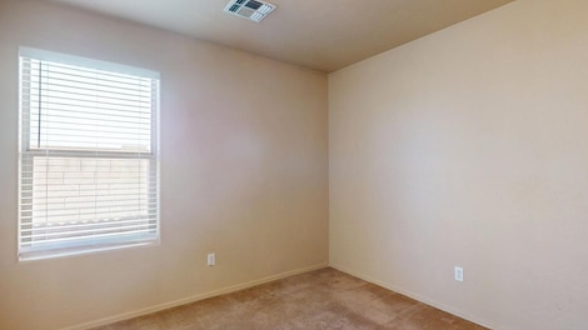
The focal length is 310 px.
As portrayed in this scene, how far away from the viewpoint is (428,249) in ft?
9.58

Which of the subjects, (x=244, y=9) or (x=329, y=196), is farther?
(x=329, y=196)

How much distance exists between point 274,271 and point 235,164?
1.33 metres

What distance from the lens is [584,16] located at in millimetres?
1989

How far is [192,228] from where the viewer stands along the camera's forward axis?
3.04 m

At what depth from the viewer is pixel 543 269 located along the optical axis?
2178mm

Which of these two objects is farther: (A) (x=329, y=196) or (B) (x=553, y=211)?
(A) (x=329, y=196)

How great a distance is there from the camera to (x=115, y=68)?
2.71m

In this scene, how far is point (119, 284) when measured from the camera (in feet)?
8.75

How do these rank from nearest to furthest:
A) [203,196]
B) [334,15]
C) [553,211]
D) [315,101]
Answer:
[553,211] → [334,15] → [203,196] → [315,101]

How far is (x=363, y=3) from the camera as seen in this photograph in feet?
7.81

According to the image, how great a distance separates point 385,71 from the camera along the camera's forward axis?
3338mm

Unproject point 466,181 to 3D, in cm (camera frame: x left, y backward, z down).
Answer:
(-150, -265, 15)

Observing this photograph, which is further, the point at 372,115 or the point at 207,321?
the point at 372,115

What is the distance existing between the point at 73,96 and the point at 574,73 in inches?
146

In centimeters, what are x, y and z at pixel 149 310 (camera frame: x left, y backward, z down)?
(127, -278, 129)

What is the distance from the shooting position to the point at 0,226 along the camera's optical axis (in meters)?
2.26

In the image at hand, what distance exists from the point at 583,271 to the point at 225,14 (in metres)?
3.22

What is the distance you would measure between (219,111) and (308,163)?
4.21 ft

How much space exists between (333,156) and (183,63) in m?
2.08

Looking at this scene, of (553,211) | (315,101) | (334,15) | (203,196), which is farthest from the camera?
(315,101)

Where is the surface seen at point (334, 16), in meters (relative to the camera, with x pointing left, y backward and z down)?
(-0.35, -2.60, -1.25)

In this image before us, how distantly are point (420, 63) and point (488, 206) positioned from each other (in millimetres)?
1477
